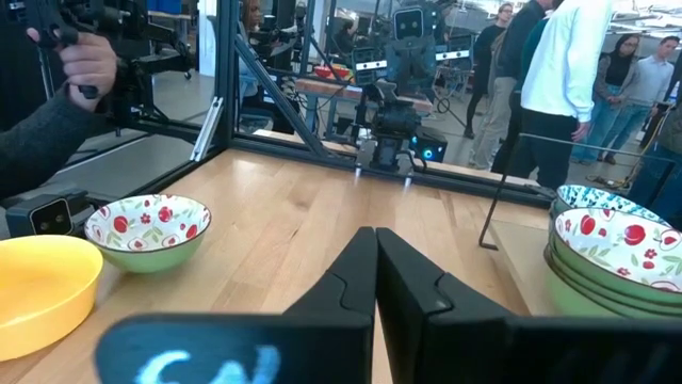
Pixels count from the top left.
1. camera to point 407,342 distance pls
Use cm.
Approximately 7.3 cm.
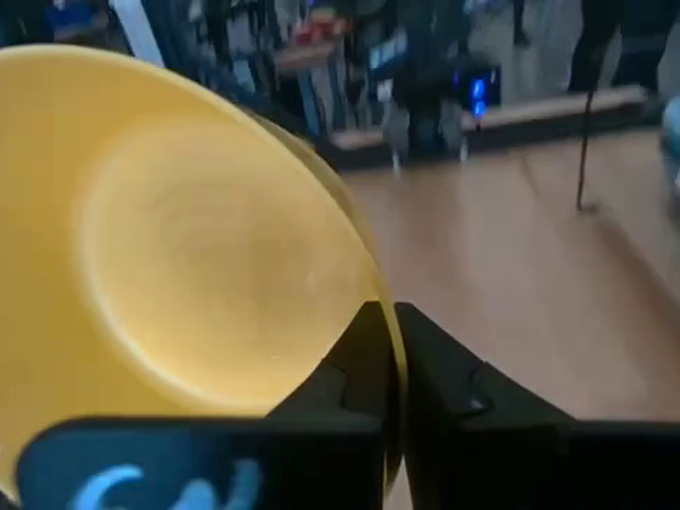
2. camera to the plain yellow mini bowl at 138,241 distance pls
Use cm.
Approximately 14.6 cm.
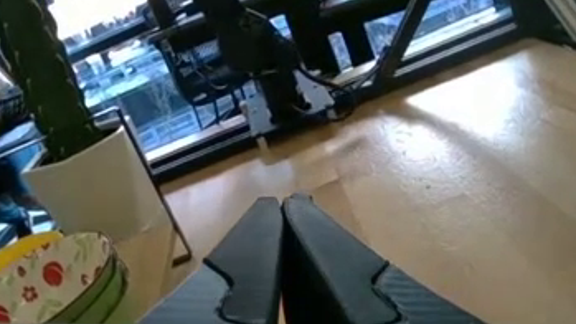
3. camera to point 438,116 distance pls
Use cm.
Approximately 66.2 cm.
